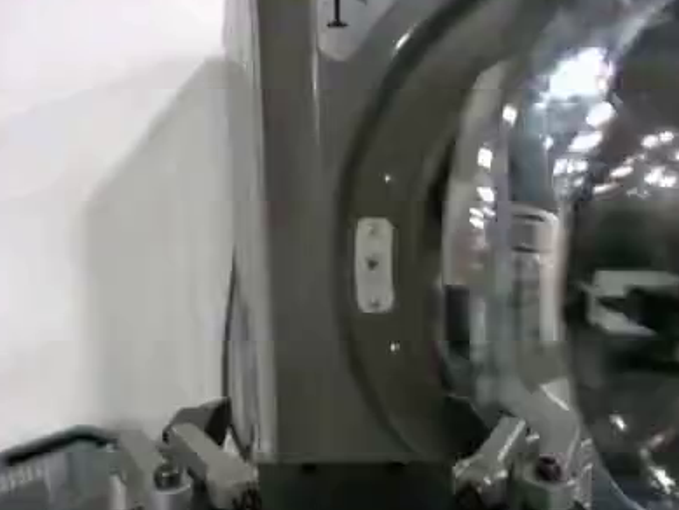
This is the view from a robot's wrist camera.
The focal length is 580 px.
Prompt: How far off is the point at (156, 34) from whoever took this picture?
a: 1.072 m
b: 0.716 m
Response: a

Prompt: How far off is the point at (292, 201) from whoever took this picture?
a: 0.497 m
b: 1.934 m
c: 0.252 m
d: 0.981 m
Response: a

Prompt: How far off is the point at (128, 86) from whoever took this picture?
a: 1.052 m
b: 3.833 m
c: 2.008 m
Response: a

Prompt: How far off is the point at (107, 374) from whoever took this picture?
a: 1.696 m
b: 2.809 m
c: 1.023 m
d: 0.618 m
Response: c

Prompt: How far off is the point at (60, 264) from whoever took this picture?
a: 1.557 m
b: 2.420 m
c: 3.762 m
d: 1.002 m
Response: d

Prompt: How far off is the point at (142, 14) from whoever took this picture?
a: 1.062 m
b: 2.224 m
Response: a

Prompt: Depth reading at the point at (180, 179)?
a: 2.292 m
b: 4.853 m
c: 0.511 m
d: 1.083 m
Response: d

Prompt: dist the point at (107, 374) to the point at (142, 14)?
a: 0.663 m
b: 0.250 m
c: 0.407 m
d: 1.080 m
Response: a

